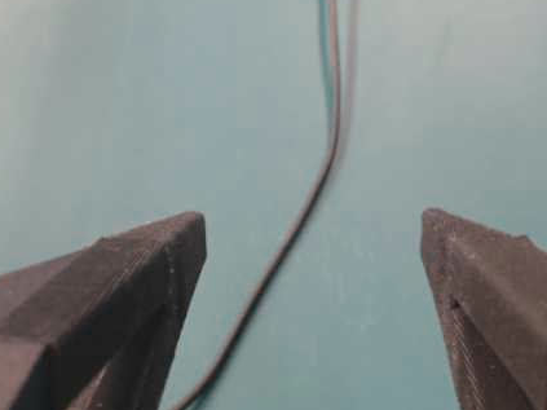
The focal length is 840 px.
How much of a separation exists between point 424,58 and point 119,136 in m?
0.154

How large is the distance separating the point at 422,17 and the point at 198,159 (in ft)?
0.493

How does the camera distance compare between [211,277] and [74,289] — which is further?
[211,277]

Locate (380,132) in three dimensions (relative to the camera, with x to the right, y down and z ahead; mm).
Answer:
(49, -33, 381)

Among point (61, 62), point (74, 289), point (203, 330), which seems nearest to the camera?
point (74, 289)

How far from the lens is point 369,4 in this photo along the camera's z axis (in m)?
0.441

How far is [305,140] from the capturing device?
377 mm

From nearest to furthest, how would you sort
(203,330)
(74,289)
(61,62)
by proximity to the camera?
(74,289) → (203,330) → (61,62)

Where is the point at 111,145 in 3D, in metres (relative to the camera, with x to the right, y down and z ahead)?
(-0.070, -0.026, 0.371)

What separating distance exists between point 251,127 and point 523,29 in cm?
15.8

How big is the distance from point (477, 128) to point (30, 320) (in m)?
0.326

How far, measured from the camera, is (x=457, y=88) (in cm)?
40.1

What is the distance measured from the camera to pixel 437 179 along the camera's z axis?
0.365 metres

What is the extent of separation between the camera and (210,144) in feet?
1.225

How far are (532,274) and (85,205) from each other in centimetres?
27.0

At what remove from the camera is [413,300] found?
326 millimetres

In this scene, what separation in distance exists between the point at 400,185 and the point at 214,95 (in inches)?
3.86

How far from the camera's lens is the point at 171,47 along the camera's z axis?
41.4 centimetres

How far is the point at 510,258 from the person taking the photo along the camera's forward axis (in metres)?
0.111

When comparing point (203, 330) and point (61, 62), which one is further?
point (61, 62)

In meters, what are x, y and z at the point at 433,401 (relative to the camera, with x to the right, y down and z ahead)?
(0.058, 0.071, 0.299)

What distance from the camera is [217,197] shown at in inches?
13.97
